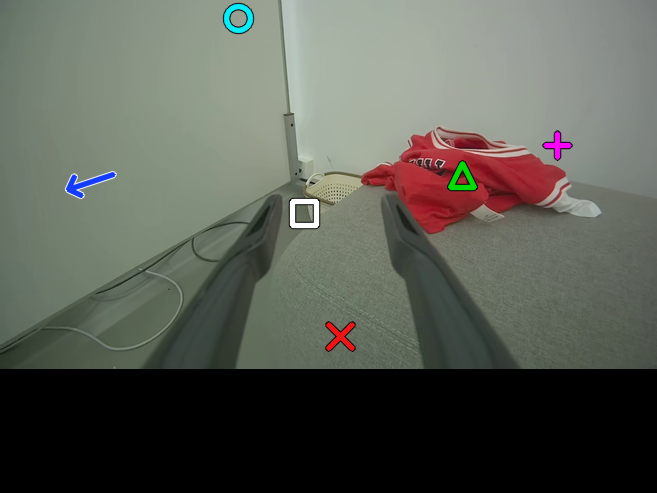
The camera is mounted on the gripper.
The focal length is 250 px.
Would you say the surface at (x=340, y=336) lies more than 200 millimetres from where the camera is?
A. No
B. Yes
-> B.
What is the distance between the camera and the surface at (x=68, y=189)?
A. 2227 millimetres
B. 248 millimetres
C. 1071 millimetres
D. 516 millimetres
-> D.
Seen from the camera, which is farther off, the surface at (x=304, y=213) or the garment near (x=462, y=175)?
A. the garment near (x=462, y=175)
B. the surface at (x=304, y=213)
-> B.
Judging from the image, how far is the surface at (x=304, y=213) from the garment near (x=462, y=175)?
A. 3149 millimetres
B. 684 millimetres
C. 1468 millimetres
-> B.
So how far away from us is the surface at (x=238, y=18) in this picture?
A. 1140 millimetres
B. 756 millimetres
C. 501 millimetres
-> B.
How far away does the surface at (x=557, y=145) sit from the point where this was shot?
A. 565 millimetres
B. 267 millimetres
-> A.
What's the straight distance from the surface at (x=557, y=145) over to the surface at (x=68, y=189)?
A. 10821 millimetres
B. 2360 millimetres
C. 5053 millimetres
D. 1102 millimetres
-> D.
